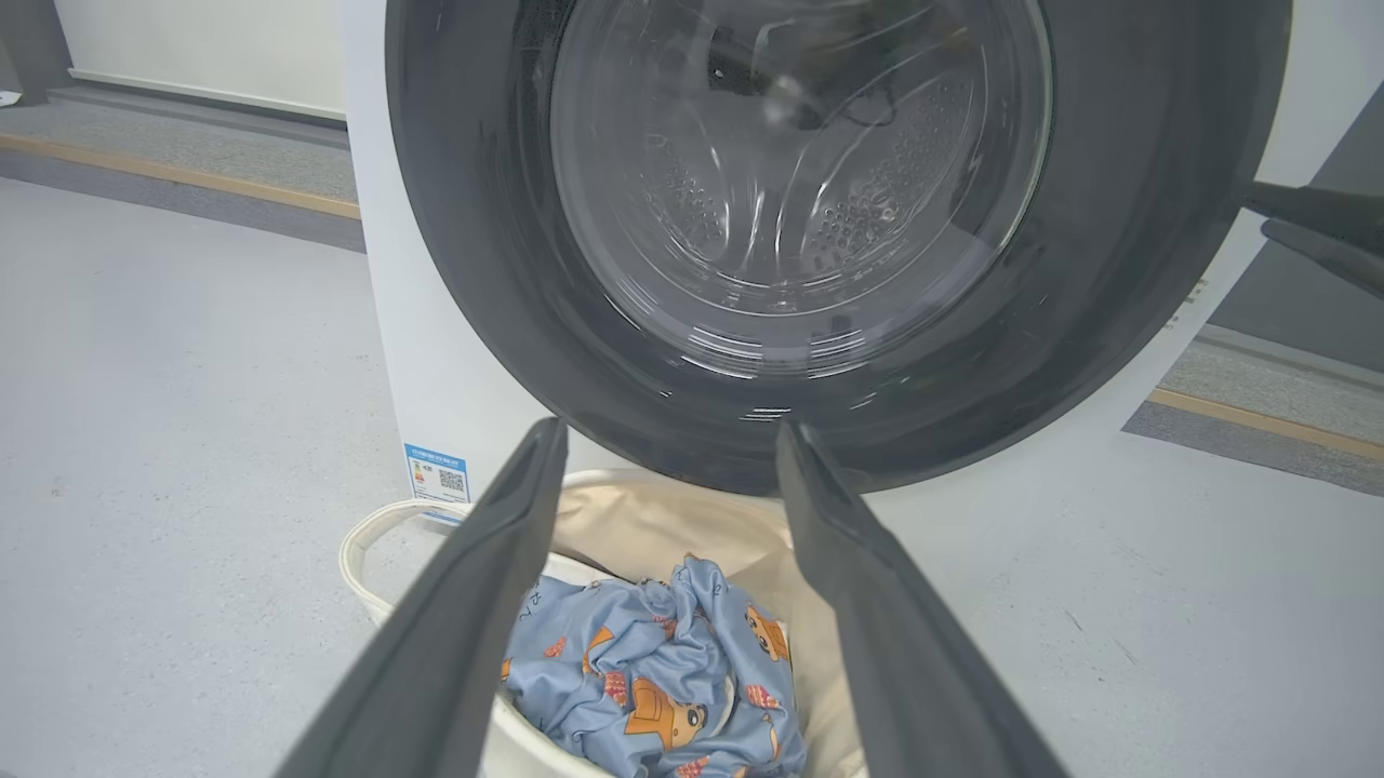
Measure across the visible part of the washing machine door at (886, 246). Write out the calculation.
Physical span: about 49.9 cm
Edge pixels: (427, 246), (1218, 246)
Apparent span = 1218 - 427 = 791 px
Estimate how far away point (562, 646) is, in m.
0.38
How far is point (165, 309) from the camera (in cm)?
91.3
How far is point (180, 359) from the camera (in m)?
0.82
